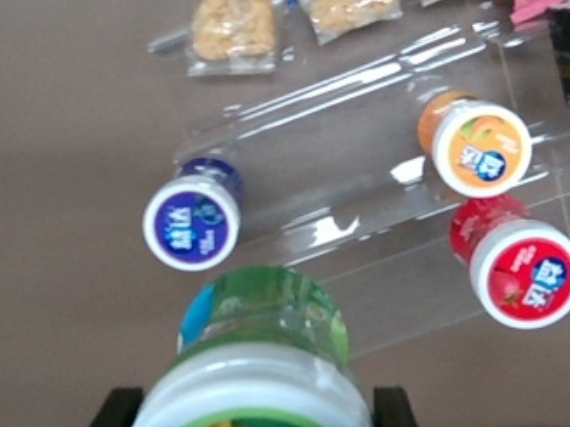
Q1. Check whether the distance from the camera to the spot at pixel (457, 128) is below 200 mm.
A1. No

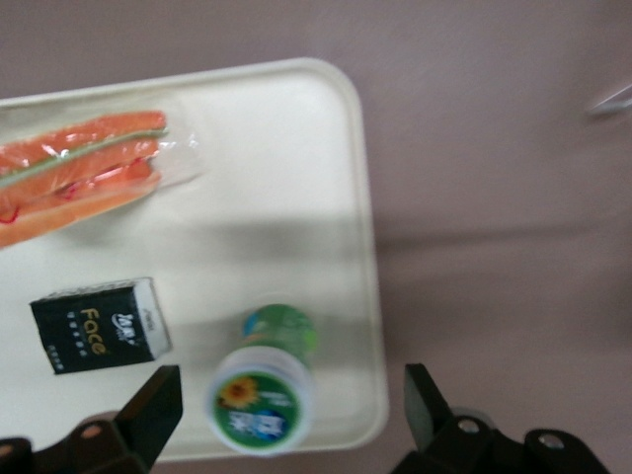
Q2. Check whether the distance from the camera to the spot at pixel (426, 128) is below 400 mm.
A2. Yes

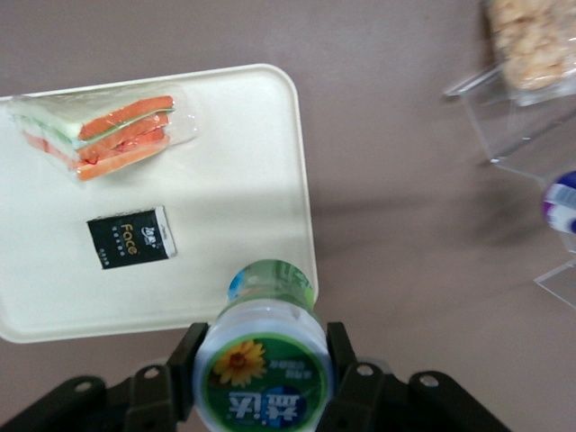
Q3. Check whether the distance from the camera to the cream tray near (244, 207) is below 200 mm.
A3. No

